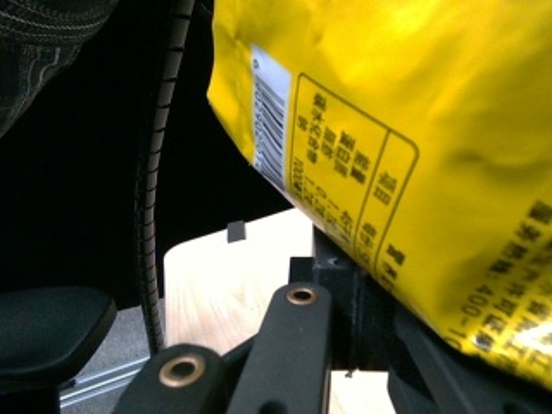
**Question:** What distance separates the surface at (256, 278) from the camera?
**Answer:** The camera is 0.367 meters from the surface at (256, 278).

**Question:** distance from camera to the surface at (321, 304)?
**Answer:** Approximately 0.073 meters.

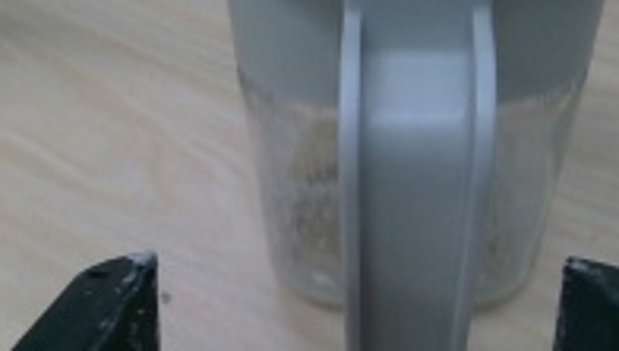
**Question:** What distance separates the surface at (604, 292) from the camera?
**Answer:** The camera is 0.087 meters from the surface at (604, 292).

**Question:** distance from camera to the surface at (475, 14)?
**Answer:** Approximately 0.112 meters.

